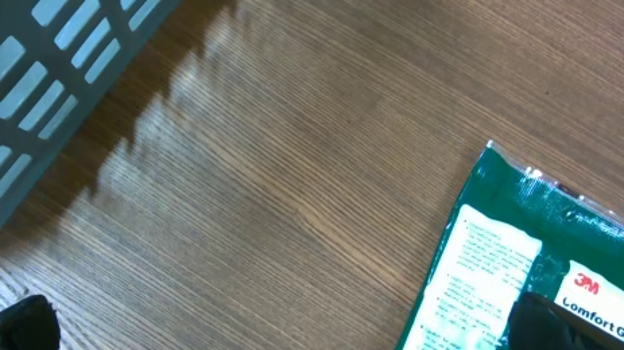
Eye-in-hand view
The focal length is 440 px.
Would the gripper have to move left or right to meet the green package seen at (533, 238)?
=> Easy: right.
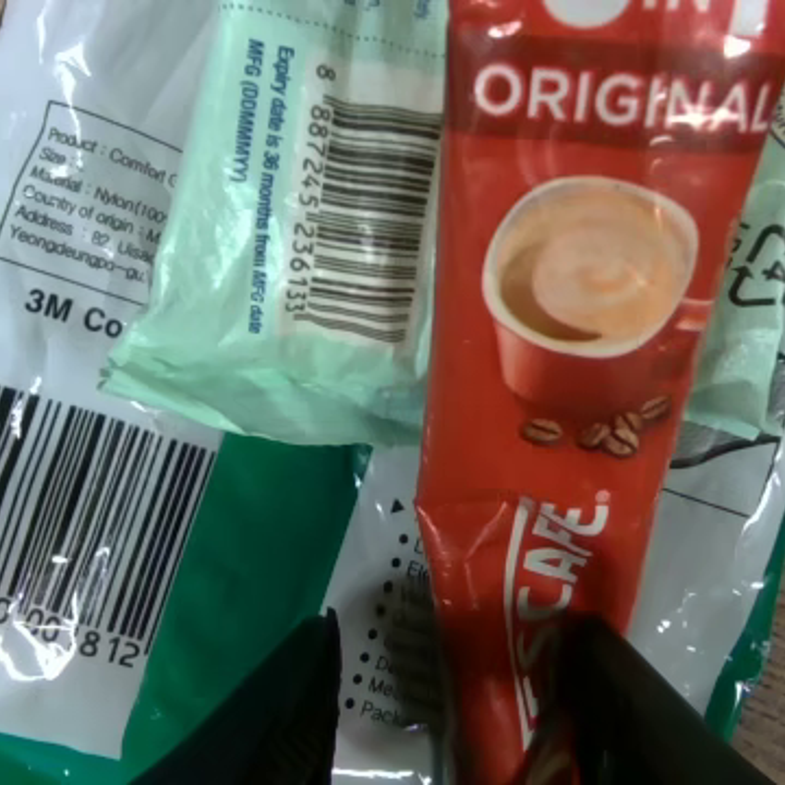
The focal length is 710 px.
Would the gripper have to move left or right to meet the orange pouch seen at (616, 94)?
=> Easy: right.
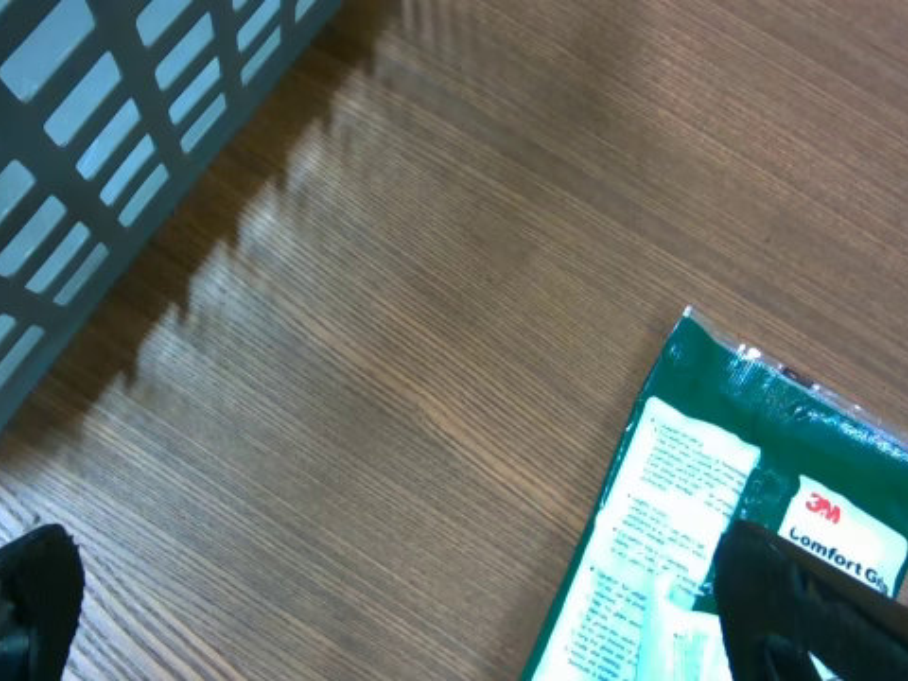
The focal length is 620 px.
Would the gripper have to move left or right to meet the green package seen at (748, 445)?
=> Easy: right.
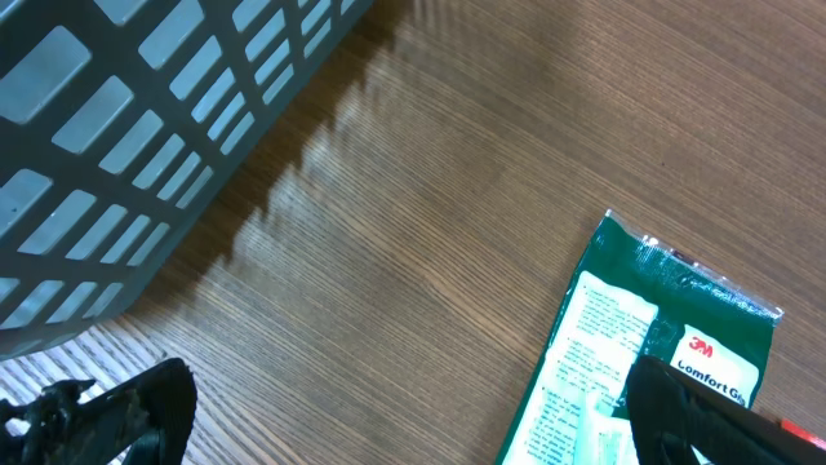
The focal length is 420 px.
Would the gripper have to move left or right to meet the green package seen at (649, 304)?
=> Easy: right.
